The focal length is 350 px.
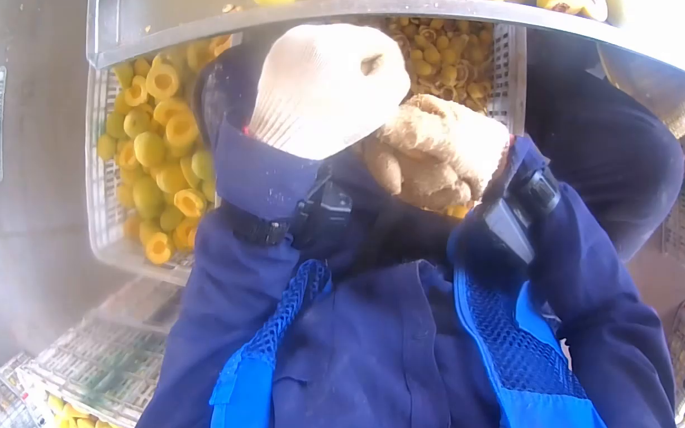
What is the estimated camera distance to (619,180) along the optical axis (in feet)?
0.996

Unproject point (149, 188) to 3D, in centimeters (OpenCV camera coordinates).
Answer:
(-41.8, -6.0, 66.1)

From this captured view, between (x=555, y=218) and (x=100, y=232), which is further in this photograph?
(x=100, y=232)

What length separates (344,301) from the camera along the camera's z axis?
30.9 centimetres

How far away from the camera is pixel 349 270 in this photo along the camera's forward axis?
14.89 inches

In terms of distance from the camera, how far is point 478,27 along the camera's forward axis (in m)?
0.558

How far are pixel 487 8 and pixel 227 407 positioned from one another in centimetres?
42.6

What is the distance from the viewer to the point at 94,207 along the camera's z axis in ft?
2.041

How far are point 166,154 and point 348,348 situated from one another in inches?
21.81

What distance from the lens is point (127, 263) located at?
645mm

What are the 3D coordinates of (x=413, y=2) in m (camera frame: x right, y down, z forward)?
(0.075, -0.221, 0.305)

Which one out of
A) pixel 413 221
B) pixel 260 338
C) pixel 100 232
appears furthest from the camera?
pixel 100 232

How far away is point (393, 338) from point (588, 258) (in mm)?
197

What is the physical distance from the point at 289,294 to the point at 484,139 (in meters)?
0.229

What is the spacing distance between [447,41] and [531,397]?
1.948ft

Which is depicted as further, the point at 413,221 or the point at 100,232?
the point at 100,232

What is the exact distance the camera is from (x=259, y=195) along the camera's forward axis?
237 mm

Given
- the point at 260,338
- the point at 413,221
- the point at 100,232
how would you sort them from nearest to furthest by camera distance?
the point at 260,338 < the point at 413,221 < the point at 100,232

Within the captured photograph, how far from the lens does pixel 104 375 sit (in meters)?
0.490

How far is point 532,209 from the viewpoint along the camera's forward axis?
0.284 m

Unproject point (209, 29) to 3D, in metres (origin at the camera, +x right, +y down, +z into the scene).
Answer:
(-0.147, -0.210, 0.326)

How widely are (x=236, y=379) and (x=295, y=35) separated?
9.68 inches

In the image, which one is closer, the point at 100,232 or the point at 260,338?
the point at 260,338
